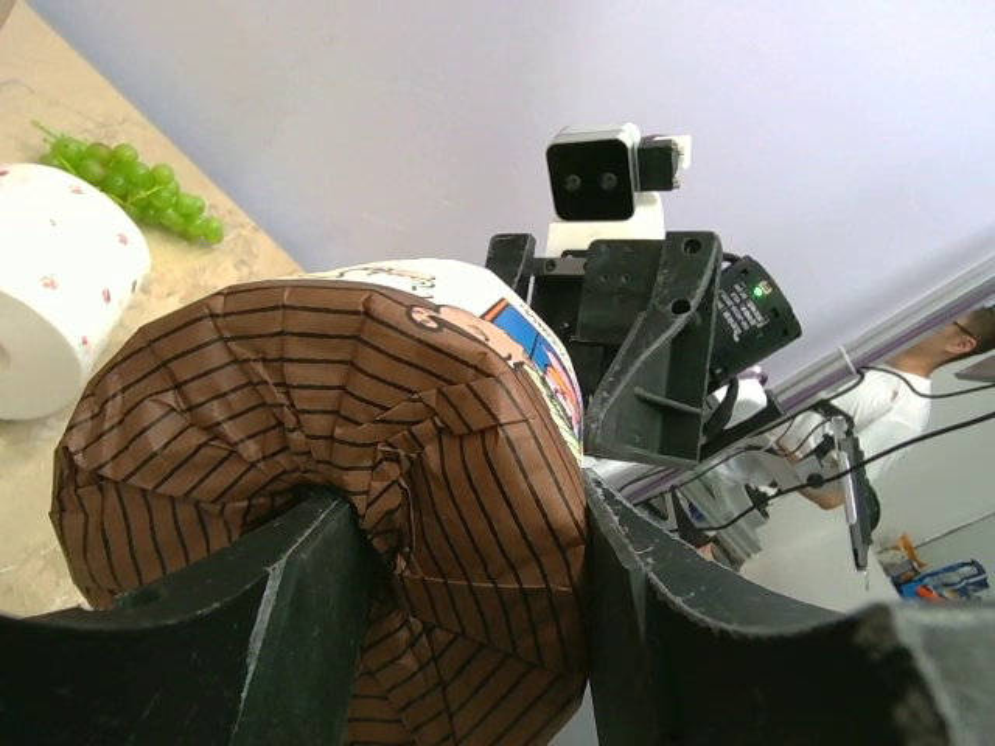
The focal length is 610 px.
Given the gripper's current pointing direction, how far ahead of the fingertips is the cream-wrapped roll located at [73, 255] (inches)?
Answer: 8 in
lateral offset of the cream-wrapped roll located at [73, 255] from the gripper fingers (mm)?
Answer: left 242 mm
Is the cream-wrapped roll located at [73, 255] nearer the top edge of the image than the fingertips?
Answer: yes
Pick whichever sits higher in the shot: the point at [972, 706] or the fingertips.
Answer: the fingertips
